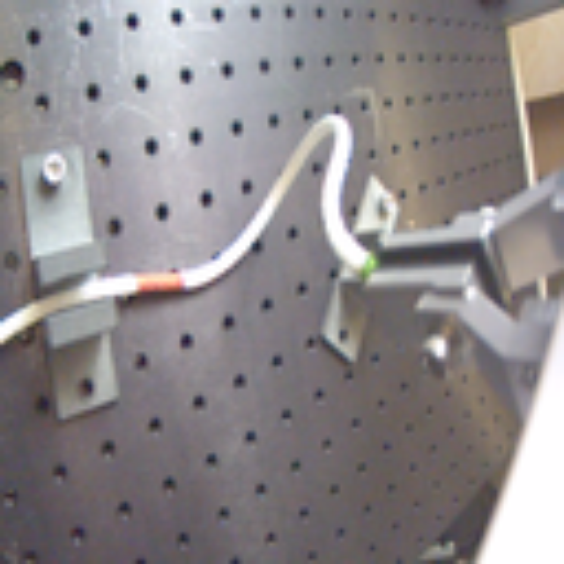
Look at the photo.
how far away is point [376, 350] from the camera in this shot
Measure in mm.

It's 306 mm away.

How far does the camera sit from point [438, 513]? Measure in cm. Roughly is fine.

35 cm, roughly.

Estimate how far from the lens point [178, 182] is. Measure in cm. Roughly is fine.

Estimated at 22 cm.

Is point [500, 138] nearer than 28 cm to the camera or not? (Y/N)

N

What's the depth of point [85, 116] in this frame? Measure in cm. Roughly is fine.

Roughly 20 cm.

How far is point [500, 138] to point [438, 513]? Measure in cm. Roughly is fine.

Around 27 cm.

